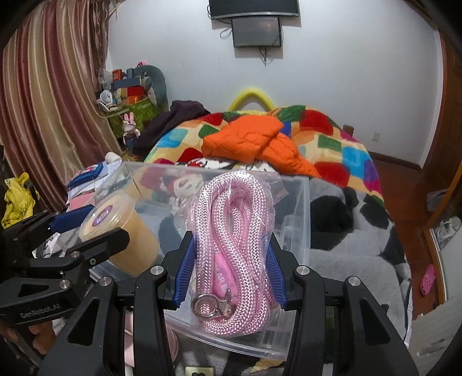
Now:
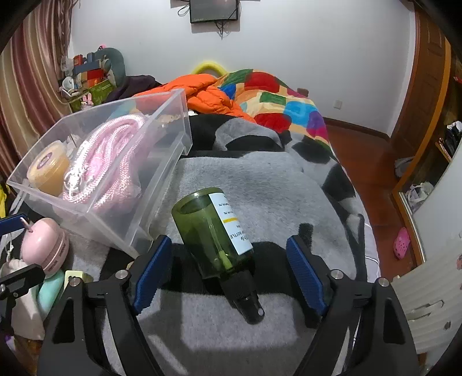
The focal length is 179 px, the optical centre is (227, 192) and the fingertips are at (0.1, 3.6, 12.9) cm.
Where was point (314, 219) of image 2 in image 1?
[390, 300]
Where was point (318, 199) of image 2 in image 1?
[395, 285]
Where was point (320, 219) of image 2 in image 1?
[393, 300]
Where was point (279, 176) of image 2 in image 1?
[375, 272]
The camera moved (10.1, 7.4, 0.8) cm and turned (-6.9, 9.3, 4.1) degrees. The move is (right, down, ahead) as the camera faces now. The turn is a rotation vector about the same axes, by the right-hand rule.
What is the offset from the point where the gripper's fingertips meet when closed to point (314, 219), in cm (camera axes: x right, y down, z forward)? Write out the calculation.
Same point in image 1: (390, 300)
Lens distortion: too large to triangulate
Estimated depth ≈ 14.5 cm
Right of the camera ≈ 7.8 cm
Down from the camera ≈ 2.4 cm
Offset = (right, down, depth) - fingertips = (7.8, 2.4, 14.5) - (0.1, 3.6, 12.9) = (7.7, -1.2, 1.6) cm
Is that point where the fingertips would close? no
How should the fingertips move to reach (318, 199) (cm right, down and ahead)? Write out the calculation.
Same point in image 1: (395, 285)
Lens distortion: too large to triangulate
Estimated depth ≈ 15.0 cm
Right of the camera ≈ 8.5 cm
Down from the camera ≈ 0.7 cm
Offset = (right, down, depth) - fingertips = (8.5, 0.7, 15.0) - (0.1, 3.6, 12.9) = (8.4, -2.9, 2.1) cm
Is that point where the fingertips would close? no
